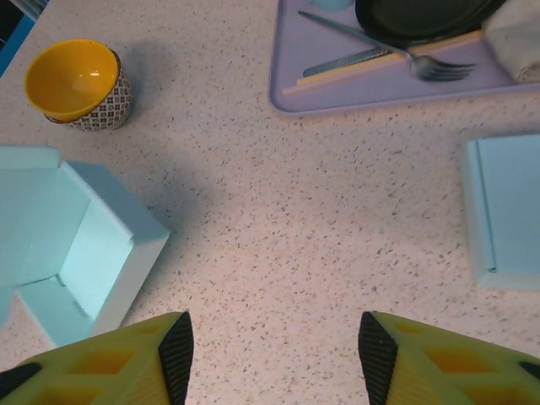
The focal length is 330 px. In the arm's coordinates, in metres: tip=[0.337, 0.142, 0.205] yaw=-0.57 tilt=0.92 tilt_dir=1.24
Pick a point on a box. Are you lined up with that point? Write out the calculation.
Box: at (80, 245)
Spot straight below the gripper: (347, 344)
Error right in the image ≈ -0.262 m
Error up in the image ≈ 0.097 m
Image right, in the arm's axes = (cos(yaw), sin(yaw)) = (cos(-0.57), sin(-0.57)) = (0.842, -0.540)
Image up, in the arm's axes = (-sin(yaw), cos(yaw)) = (0.540, 0.842)
Move = error right × image right + error up × image up = -0.262 × (0.842, -0.540) + 0.097 × (0.540, 0.842) = (-0.168, 0.223) m
Target = tip + move = (0.337, 0.142) + (-0.168, 0.223) = (0.169, 0.365) m
Length of the move = √((-0.168)² + 0.223²) = 0.279 m
Lined up (within 0.02 m)? 0.279 ≥ 0.02, so no
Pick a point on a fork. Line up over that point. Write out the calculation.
Fork: at (431, 68)
Spot straight below the gripper: (347, 344)
Error right in the image ≈ 0.106 m
Error up in the image ≈ 0.247 m
Image right, in the arm's axes = (cos(yaw), sin(yaw)) = (cos(-0.57), sin(-0.57)) = (0.842, -0.540)
Image up, in the arm's axes = (-sin(yaw), cos(yaw)) = (0.540, 0.842)
Move = error right × image right + error up × image up = 0.106 × (0.842, -0.540) + 0.247 × (0.540, 0.842) = (0.223, 0.151) m
Target = tip + move = (0.337, 0.142) + (0.223, 0.151) = (0.560, 0.293) m
Length of the move = √(0.223² + 0.151²) = 0.269 m
Lined up before the move (within 0.02 m)? 0.269 ≥ 0.02, so no
